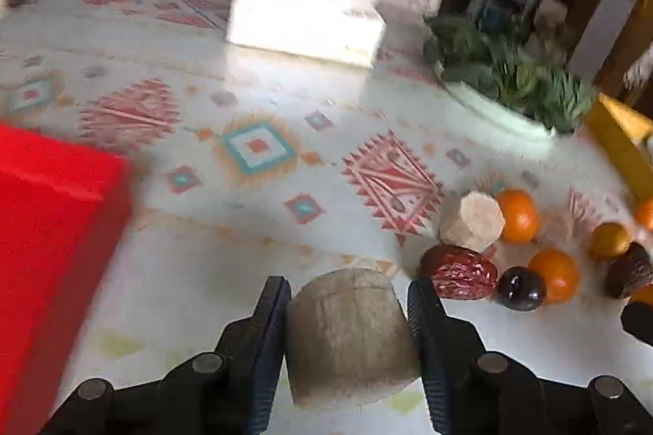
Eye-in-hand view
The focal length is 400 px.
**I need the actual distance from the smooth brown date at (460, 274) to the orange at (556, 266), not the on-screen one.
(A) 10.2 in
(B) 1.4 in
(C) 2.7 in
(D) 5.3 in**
C

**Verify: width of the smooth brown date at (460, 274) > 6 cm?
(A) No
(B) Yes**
A

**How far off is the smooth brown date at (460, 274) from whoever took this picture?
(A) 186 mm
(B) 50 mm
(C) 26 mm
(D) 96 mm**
A

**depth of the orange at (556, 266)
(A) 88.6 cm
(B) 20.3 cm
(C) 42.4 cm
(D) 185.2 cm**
B

